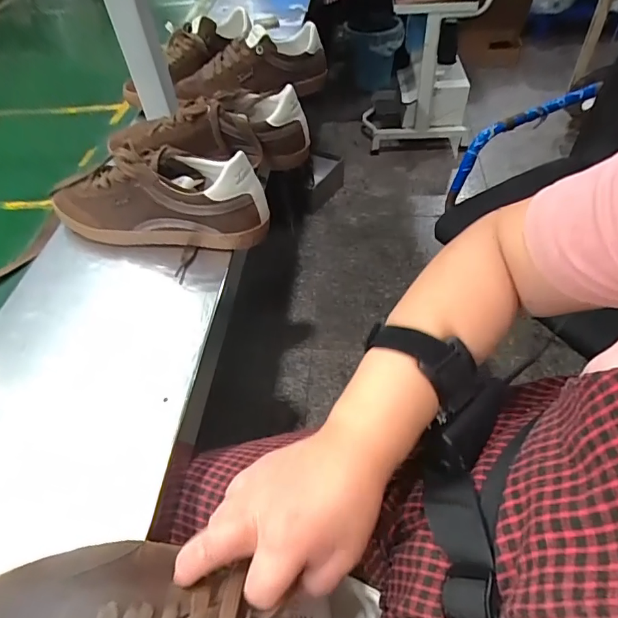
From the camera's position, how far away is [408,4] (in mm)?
1396

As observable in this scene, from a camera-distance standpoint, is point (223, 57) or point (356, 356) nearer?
point (223, 57)

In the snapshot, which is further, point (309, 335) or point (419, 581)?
point (309, 335)

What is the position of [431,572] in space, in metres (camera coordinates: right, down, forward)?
(0.071, 0.154, 0.263)

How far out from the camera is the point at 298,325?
1369 mm

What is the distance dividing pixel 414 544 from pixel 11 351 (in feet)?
1.32

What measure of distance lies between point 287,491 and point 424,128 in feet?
5.80

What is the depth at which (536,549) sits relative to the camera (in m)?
0.21

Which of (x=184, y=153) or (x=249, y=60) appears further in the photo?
(x=249, y=60)

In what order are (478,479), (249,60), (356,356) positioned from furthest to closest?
(356,356), (249,60), (478,479)

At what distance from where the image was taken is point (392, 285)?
1424mm

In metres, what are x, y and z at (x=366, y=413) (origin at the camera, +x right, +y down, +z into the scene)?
(0.036, 0.065, 0.281)

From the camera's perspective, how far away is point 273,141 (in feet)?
1.88

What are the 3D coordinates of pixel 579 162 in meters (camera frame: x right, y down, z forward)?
(0.711, -0.384, 1.183)

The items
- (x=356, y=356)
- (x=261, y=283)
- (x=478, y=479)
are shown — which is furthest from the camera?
(x=261, y=283)

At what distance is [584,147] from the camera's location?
3.792ft

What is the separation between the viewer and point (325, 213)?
1.64 meters

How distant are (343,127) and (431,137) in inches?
16.23

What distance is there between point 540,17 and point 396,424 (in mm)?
2178

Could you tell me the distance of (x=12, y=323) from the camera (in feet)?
1.52

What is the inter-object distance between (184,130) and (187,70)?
253 millimetres

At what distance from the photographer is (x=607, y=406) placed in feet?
0.65

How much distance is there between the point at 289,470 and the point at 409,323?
12.6 centimetres
